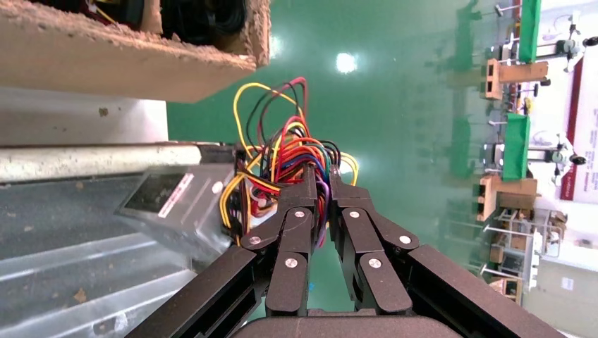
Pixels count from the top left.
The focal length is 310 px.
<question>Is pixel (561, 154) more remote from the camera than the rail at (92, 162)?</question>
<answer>yes</answer>
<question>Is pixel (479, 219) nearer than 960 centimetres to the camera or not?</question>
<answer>yes</answer>
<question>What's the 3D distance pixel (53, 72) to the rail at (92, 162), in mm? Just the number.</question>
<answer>88</answer>
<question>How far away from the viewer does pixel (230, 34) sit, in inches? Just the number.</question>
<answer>12.9</answer>
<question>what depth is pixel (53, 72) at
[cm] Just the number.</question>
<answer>24.4</answer>
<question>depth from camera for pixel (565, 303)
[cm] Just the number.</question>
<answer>523.9</answer>
